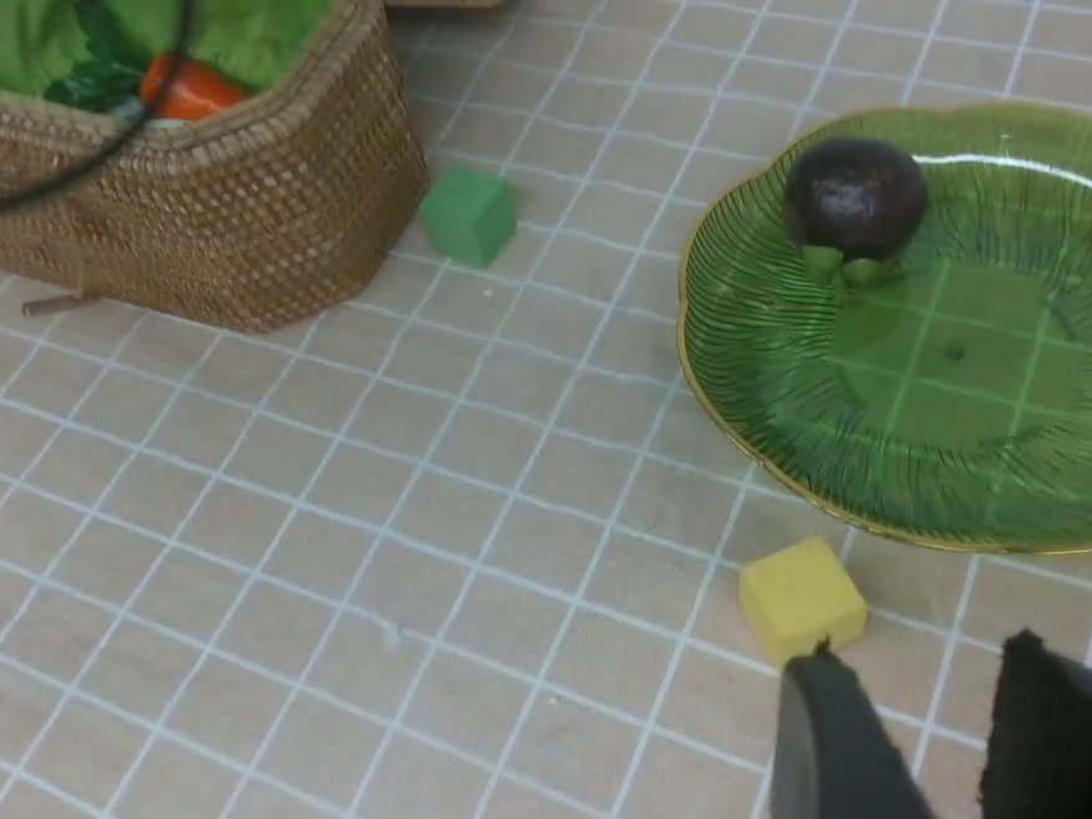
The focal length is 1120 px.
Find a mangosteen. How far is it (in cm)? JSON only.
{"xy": [858, 184], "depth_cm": 49.6}
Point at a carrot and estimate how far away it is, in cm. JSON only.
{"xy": [195, 94], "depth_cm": 62.6}
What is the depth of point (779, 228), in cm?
54.1
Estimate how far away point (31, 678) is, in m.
0.499
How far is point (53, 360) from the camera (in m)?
0.604
